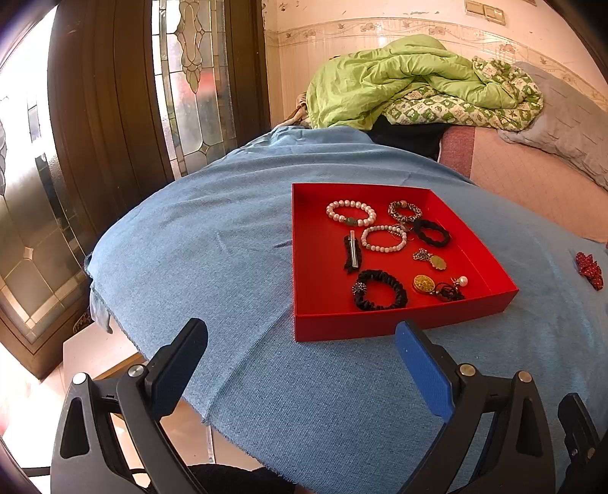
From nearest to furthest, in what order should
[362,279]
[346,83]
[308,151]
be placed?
[362,279] → [308,151] → [346,83]

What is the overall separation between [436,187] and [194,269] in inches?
19.35

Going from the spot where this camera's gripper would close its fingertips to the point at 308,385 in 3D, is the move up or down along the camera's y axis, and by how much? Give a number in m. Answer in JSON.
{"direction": "down", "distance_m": 0.061}

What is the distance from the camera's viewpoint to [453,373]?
0.200 feet

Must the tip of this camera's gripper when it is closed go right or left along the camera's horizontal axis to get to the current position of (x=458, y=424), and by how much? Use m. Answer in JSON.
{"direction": "right", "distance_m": 0.042}

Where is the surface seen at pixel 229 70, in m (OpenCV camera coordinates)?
(-0.325, -0.824, 0.770)

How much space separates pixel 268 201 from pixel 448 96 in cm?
66.1

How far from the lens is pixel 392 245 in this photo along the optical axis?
0.274 metres

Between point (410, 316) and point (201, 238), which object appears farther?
point (201, 238)

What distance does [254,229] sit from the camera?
0.997 feet

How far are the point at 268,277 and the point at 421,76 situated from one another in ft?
2.662

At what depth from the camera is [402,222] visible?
0.997 ft

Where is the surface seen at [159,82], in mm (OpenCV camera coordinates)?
(-526, -634, 565)

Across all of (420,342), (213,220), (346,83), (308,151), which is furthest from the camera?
(346,83)

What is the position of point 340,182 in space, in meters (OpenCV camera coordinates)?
(0.073, -0.137, 0.427)

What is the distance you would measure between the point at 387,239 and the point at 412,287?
83 mm

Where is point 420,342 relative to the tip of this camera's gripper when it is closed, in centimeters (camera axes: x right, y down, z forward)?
(4.9, 0.1, -4.8)

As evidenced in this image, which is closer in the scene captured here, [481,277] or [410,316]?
[410,316]

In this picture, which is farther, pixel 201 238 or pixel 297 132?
pixel 297 132

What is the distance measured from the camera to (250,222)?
317 millimetres

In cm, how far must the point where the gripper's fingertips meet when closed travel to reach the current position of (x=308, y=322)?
3.3

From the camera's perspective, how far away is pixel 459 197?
0.412m

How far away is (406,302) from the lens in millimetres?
200

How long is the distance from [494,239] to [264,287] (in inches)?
14.56

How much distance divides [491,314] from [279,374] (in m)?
0.220

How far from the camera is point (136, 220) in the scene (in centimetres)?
33.9

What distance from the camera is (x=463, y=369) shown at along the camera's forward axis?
6.1 centimetres
